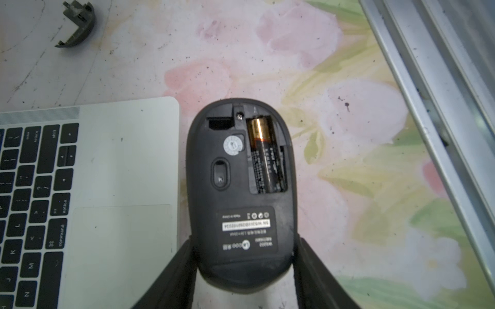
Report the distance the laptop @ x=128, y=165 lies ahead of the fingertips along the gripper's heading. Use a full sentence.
The laptop @ x=128, y=165 lies ahead of the gripper tips, along the gripper axis, by 2.4 inches.
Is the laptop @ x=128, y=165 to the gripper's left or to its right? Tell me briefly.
Measured against the claw, the laptop @ x=128, y=165 lies left.
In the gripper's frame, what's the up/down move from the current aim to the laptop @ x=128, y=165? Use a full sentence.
The gripper's vertical error to the laptop @ x=128, y=165, expressed in its own frame, is 0.5 inches up.
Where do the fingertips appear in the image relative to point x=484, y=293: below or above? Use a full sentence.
The fingertips appear above point x=484, y=293 in the image.
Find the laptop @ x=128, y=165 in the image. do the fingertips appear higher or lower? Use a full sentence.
In the image, the fingertips appear lower than the laptop @ x=128, y=165.
